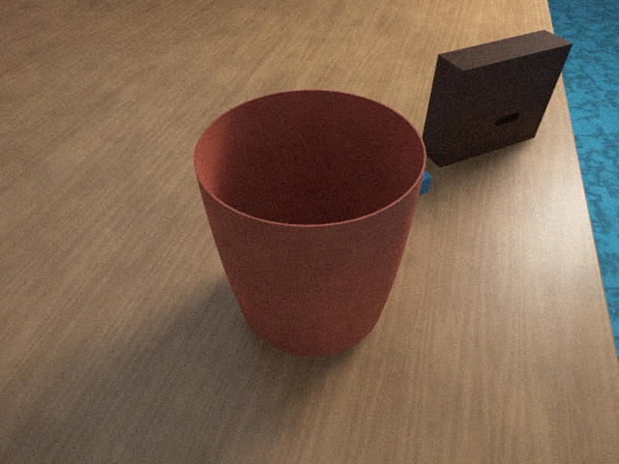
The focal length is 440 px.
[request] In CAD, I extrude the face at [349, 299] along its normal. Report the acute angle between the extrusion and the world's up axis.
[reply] about 86°
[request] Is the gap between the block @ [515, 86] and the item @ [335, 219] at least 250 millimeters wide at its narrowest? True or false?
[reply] false
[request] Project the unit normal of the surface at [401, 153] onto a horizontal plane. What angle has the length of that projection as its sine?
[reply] about 89°
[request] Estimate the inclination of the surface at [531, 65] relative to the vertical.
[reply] about 0°
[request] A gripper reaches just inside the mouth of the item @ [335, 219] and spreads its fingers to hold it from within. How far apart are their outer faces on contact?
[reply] about 130 millimeters
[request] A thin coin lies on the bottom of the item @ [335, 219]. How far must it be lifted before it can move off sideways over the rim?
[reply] about 134 millimeters
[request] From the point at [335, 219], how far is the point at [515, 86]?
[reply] about 228 millimeters
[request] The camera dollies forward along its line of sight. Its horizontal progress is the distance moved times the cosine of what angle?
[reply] about 46°
